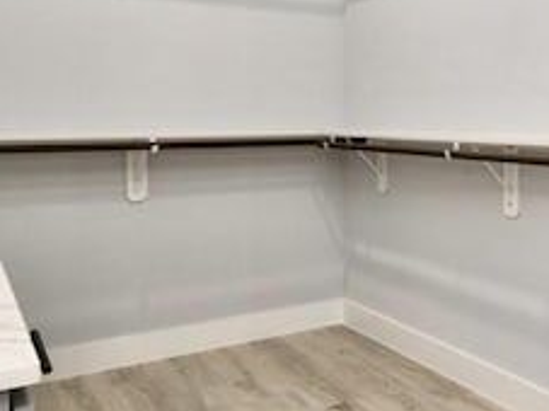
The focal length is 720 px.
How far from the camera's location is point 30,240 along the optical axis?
130 inches

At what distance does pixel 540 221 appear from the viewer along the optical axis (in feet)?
8.07

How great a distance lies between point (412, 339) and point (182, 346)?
1.04 m

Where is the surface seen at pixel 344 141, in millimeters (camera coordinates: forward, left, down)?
(3197, -316, -284)

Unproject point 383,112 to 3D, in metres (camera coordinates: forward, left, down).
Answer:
(3.37, -0.51, -0.44)

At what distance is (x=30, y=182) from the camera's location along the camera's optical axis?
3287 mm

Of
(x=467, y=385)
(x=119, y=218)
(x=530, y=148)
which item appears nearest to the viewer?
(x=530, y=148)

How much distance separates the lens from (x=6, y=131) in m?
3.21

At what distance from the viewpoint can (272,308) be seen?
3.70 m

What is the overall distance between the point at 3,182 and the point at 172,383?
105cm

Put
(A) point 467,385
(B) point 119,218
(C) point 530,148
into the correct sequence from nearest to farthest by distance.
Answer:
1. (C) point 530,148
2. (A) point 467,385
3. (B) point 119,218

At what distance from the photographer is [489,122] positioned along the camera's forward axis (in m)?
2.67

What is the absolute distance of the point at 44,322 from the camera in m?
3.37

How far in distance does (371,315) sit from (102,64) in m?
1.67

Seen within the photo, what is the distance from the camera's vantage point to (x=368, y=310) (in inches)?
142

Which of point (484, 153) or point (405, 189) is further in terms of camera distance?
point (405, 189)

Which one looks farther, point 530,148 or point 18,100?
point 18,100

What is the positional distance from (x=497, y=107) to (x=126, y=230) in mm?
1721

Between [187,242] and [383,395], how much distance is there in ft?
3.86

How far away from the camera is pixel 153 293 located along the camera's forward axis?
138 inches

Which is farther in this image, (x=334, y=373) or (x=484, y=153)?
(x=334, y=373)

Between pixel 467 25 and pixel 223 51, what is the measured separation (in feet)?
4.03

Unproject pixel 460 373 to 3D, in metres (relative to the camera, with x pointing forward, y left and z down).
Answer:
(2.93, -0.76, 0.68)
